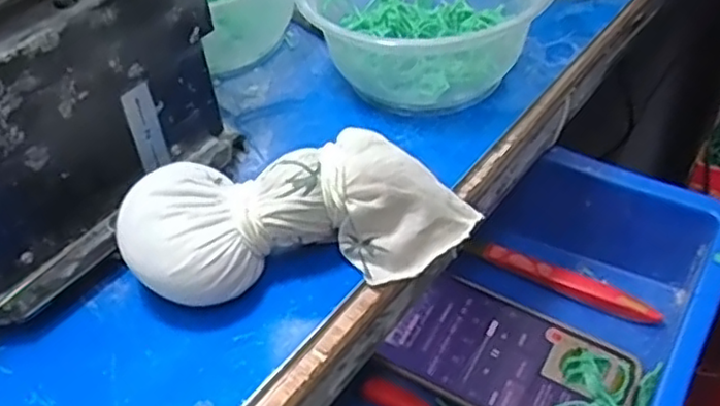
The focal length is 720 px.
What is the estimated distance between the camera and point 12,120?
268 millimetres

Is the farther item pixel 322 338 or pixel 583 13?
pixel 583 13

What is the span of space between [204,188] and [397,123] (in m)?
0.13

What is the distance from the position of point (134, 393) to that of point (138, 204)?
75 millimetres

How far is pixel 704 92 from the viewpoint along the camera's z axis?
0.95m

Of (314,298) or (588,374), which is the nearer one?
(314,298)

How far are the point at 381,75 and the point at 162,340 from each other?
172mm

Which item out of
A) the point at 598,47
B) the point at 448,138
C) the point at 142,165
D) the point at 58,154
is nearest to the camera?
the point at 58,154

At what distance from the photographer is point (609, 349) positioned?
1.412 feet

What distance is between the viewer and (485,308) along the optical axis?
45.2cm

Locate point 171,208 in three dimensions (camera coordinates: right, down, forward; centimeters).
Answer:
(-7.6, 0.2, 28.8)

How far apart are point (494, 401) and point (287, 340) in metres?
0.17

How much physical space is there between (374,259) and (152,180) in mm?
101

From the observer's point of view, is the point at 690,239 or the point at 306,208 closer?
the point at 306,208

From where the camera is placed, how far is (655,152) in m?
1.09

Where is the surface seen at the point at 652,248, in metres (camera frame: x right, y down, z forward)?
(0.182, 0.028, 0.454)

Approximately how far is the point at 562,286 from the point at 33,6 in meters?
0.34

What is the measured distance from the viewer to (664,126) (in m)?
1.04

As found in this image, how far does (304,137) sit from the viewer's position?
385 mm

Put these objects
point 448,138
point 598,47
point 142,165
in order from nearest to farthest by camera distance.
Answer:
point 142,165 → point 448,138 → point 598,47

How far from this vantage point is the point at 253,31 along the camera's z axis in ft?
1.42

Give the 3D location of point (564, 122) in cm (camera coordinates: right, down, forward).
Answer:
(12.5, -4.9, 44.4)

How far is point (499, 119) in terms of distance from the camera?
387 mm
